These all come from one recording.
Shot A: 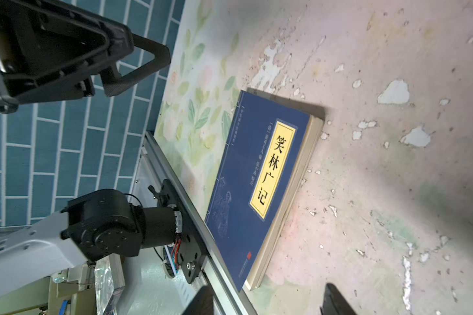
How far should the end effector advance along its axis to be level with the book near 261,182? 14.6 cm
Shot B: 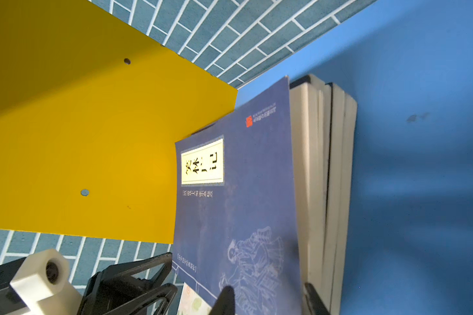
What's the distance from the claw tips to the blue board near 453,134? 11.3 cm
